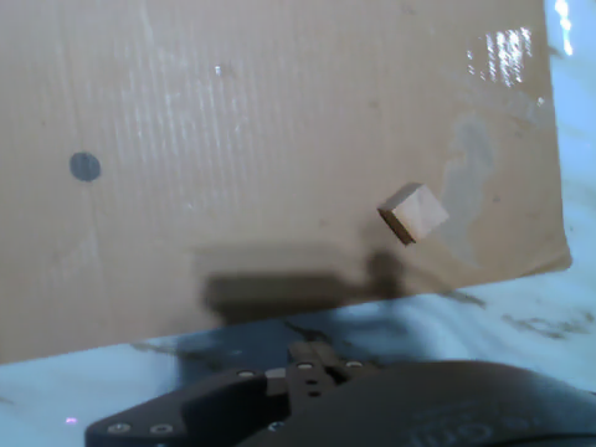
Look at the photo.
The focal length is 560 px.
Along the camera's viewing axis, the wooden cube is 38.7 centimeters out.
